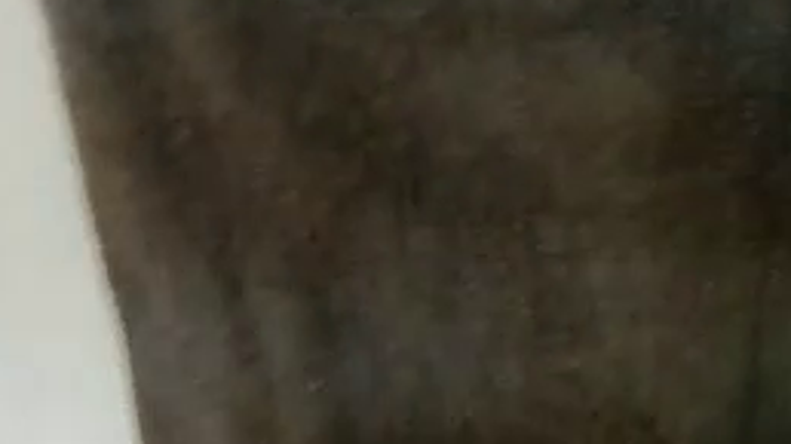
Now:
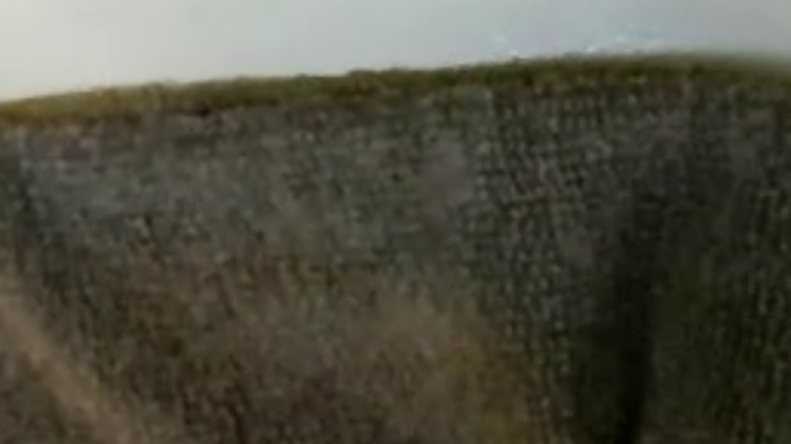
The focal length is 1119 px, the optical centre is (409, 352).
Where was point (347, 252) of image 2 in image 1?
[542, 13]
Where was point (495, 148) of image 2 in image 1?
out of view
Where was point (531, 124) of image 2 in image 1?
out of view
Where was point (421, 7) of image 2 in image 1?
out of view
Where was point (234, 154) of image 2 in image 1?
out of view
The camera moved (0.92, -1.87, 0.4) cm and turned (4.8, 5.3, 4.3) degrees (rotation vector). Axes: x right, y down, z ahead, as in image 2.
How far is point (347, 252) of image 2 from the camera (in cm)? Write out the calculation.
In image 1: (542, 13)
Lens distortion: too large to triangulate
Depth ~ 13.8 cm
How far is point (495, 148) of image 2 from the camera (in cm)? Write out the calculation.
In image 1: out of view, so can't triangulate
Depth ~ 12.8 cm
